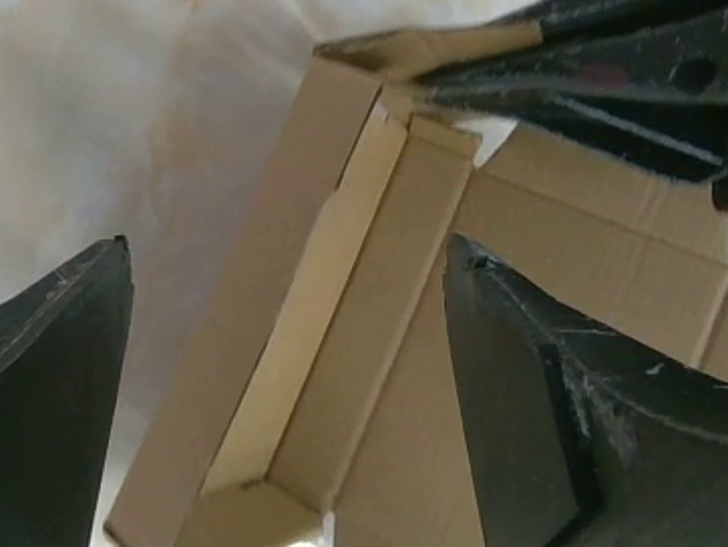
Along where the gripper points, the separation between its tips and the small brown cardboard box at (306, 409) is 2.3 cm.
With respect to the gripper tips, the lateral displacement of the small brown cardboard box at (306, 409) is 0.8 cm right.
